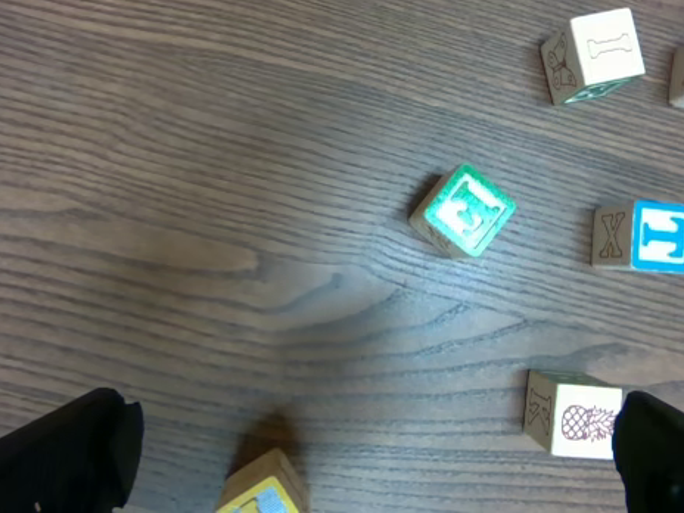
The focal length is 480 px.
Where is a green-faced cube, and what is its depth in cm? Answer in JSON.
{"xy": [466, 213], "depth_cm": 20.1}
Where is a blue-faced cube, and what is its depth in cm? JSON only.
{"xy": [655, 236], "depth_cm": 21.0}
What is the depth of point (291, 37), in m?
0.229
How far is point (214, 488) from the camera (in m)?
0.215
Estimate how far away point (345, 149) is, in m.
0.229
